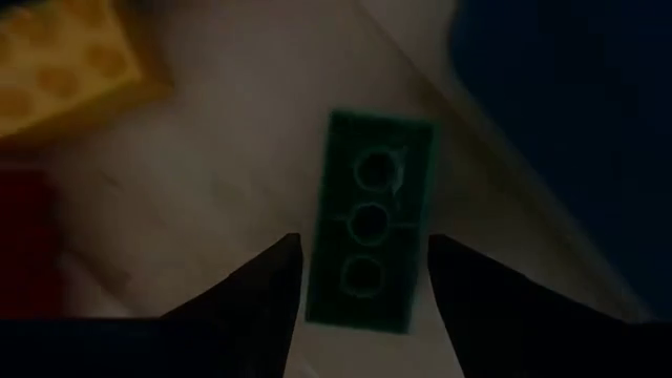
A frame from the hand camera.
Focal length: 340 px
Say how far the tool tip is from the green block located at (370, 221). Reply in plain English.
The gap from the gripper tips to the green block located at (370, 221) is around 10 millimeters.
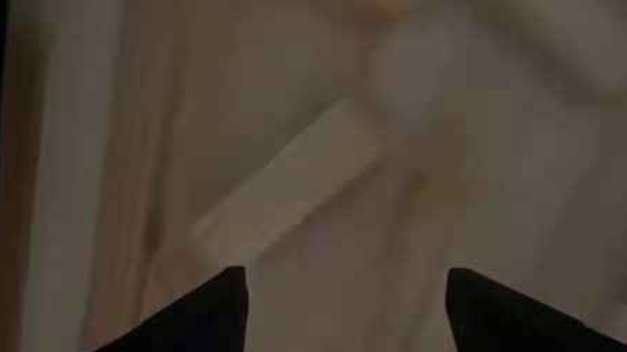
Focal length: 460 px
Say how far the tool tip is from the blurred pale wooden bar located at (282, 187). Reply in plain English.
The gap from the gripper tips to the blurred pale wooden bar located at (282, 187) is around 60 millimeters.
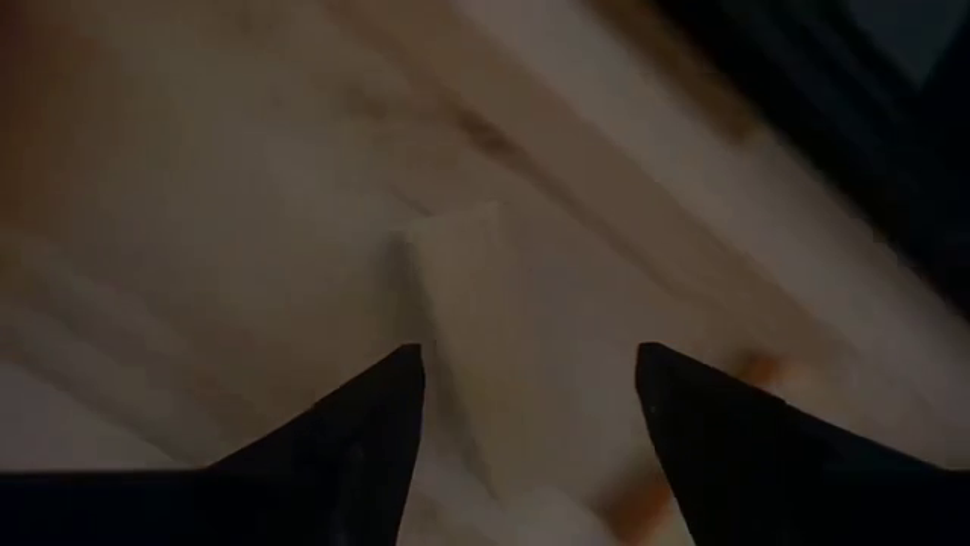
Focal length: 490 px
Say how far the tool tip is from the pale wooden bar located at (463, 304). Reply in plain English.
The gap from the gripper tips to the pale wooden bar located at (463, 304) is around 26 millimeters.
